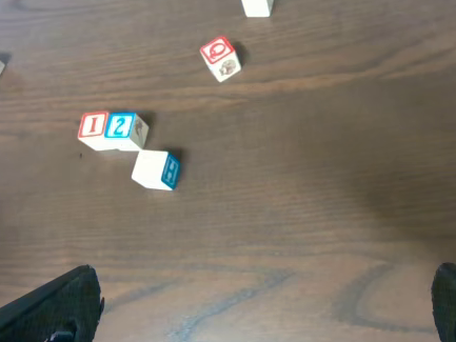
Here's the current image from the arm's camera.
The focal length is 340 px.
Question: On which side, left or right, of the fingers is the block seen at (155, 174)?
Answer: left

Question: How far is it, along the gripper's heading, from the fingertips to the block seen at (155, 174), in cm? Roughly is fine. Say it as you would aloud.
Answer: twenty-one centimetres

